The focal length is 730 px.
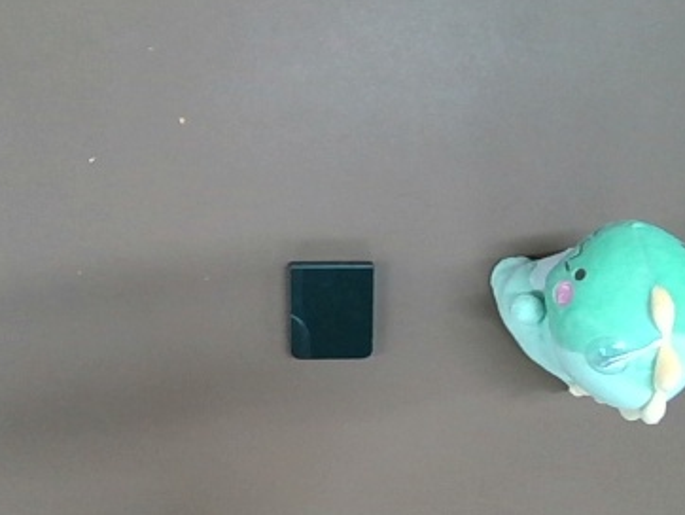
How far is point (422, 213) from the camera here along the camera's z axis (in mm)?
626

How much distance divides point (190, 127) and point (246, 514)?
1.157 ft

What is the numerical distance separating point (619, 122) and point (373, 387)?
298 mm

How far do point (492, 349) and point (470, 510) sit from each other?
15.5 cm

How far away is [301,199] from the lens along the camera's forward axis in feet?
2.03

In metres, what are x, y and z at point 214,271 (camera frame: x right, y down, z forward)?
(-0.110, 0.013, 0.625)

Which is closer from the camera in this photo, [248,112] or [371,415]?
[248,112]

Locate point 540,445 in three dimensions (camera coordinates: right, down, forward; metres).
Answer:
(0.177, 0.170, 0.665)

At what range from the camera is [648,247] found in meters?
0.48

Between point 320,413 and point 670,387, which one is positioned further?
point 320,413

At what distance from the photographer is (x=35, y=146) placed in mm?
600

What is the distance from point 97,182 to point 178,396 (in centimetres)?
20.0

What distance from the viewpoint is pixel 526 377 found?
65.3cm

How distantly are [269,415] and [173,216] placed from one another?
19.6 centimetres

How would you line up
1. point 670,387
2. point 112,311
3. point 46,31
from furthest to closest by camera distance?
point 112,311 > point 46,31 > point 670,387

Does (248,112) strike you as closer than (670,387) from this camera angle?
No

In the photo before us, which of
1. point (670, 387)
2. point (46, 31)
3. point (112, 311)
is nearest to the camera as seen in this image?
point (670, 387)

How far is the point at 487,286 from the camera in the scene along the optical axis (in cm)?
63.8

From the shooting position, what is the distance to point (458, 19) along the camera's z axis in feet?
1.97

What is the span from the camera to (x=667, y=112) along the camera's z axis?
0.62 metres

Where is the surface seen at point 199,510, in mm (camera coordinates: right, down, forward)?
(-133, 236, 660)

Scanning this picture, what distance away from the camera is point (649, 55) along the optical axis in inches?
24.15

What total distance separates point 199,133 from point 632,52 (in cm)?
35.2
